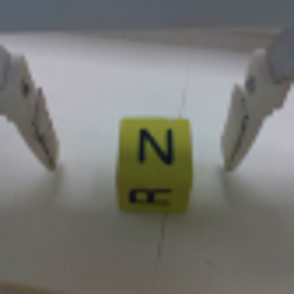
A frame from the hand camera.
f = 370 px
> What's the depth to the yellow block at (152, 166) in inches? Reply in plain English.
It's about 6.3 inches away.
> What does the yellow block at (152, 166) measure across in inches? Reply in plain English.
Somewhere near 1.2 inches.
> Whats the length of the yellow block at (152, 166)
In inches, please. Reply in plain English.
Roughly 1.7 inches.
